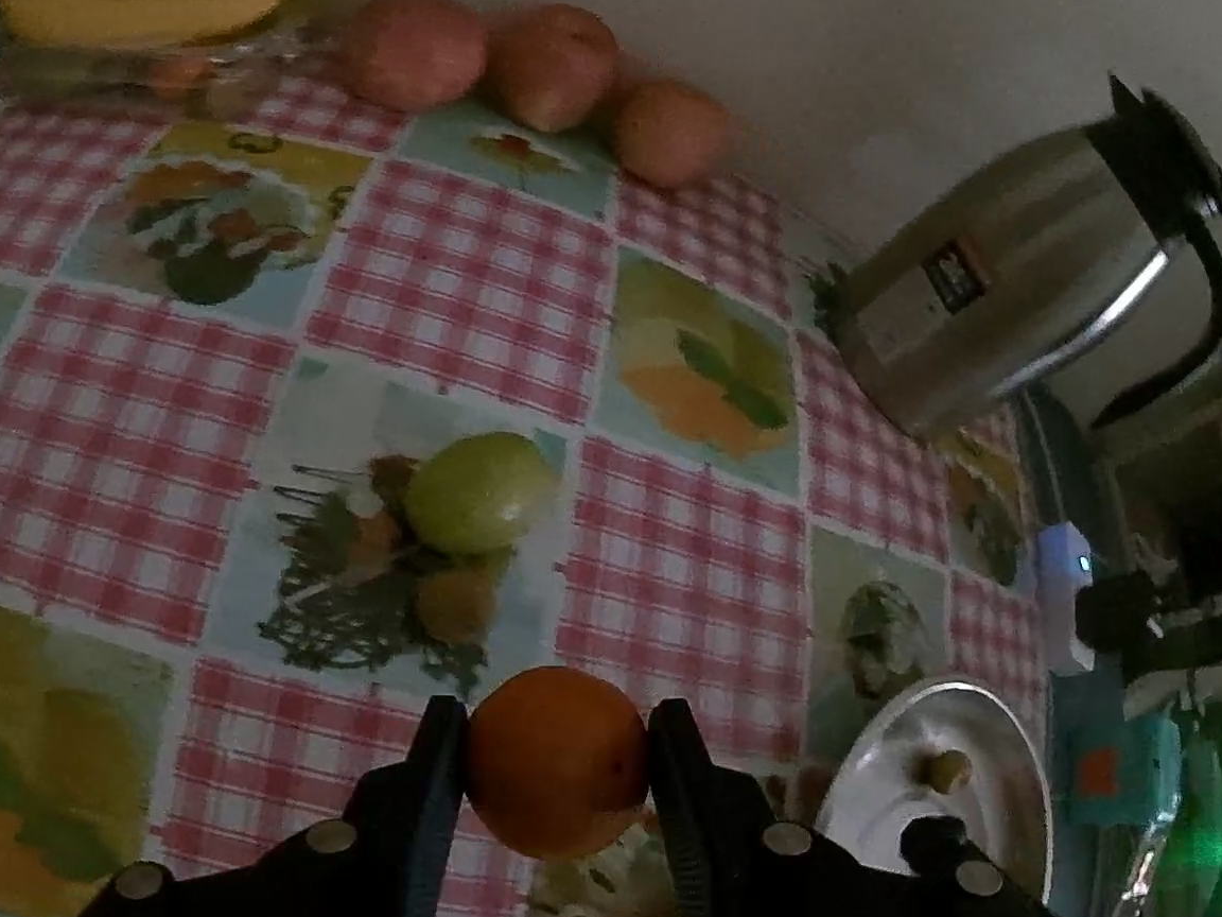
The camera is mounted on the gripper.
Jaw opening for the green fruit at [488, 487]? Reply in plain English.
1.9 inches wide.
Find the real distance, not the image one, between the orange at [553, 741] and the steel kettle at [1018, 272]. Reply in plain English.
Around 13.3 inches.
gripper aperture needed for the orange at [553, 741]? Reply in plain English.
Looks like 1.2 inches.
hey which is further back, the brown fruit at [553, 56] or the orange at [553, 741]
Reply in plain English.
Farther: the brown fruit
